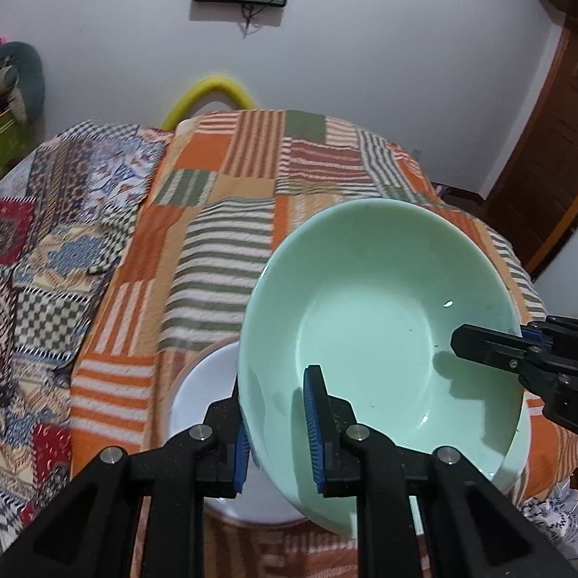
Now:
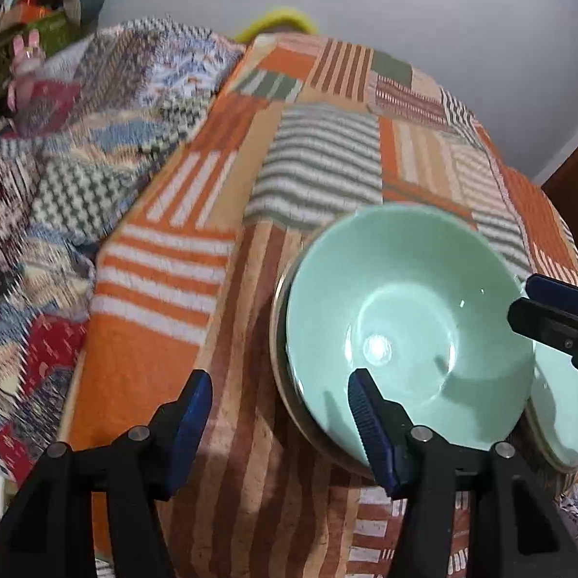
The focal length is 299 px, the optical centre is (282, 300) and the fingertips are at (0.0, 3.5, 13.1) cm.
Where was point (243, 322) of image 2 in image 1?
[161, 428]
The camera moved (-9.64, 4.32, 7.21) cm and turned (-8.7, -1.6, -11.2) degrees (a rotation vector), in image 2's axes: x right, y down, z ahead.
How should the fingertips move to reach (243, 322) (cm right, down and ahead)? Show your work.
In image 1: (161, 428)
Lens distortion: too large to triangulate
Depth by eye: about 18.4 cm
Right of the camera = (x - centre x) * depth / focal length = (243 - 282) * 18.4 / 299 = -2.4 cm
Down from the camera = (y - centre y) * depth / focal length = (322 - 300) * 18.4 / 299 = 1.4 cm
From the fingertips = (right, down, depth) - fingertips = (-2.4, 1.4, 18.4) - (0.0, 3.5, 13.1) = (-2.4, -2.1, 5.3) cm
If I closed now, would that point be between the fingertips? no
